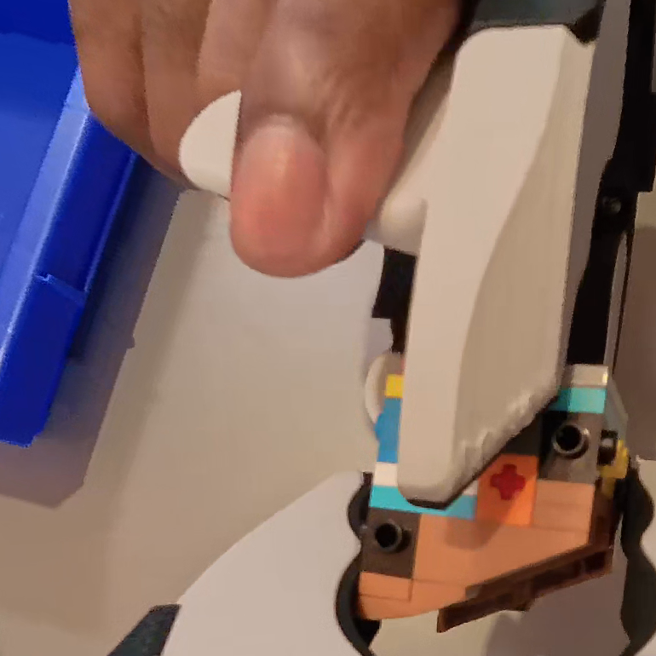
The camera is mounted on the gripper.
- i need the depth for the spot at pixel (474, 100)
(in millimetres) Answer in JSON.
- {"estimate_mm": 88}
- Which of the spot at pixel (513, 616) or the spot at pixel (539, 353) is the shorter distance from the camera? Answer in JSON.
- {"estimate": "spot at pixel (539, 353)"}
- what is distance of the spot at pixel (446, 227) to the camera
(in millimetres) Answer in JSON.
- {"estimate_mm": 83}
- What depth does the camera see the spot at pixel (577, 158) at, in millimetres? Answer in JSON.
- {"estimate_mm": 84}
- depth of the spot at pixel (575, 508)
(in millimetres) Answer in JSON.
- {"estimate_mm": 84}
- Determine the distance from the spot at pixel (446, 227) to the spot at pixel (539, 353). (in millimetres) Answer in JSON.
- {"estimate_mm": 17}
